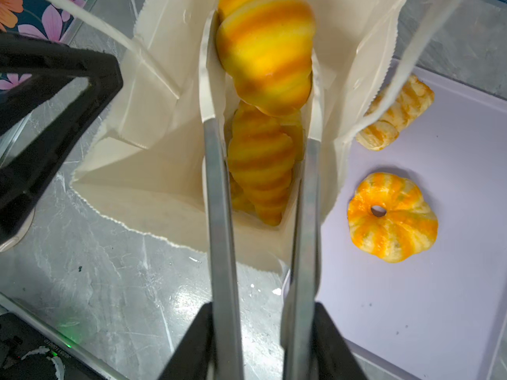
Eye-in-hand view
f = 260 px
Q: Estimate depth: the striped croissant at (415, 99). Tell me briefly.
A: Roughly 13.6 inches.
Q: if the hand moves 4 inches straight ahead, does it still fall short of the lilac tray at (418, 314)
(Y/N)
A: Y
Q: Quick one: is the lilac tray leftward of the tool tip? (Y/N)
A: N
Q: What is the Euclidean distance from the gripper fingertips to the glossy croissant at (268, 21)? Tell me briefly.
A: The gap is 5.1 inches.
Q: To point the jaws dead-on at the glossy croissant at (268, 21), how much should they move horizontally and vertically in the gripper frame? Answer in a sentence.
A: The gripper should go 0.2 inches to the right and 3.5 inches up.
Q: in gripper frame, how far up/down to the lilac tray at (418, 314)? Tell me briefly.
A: It's 9.1 inches down.
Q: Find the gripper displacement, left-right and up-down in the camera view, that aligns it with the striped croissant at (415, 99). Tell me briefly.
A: I'd say 8.2 inches to the right and 0.2 inches up.
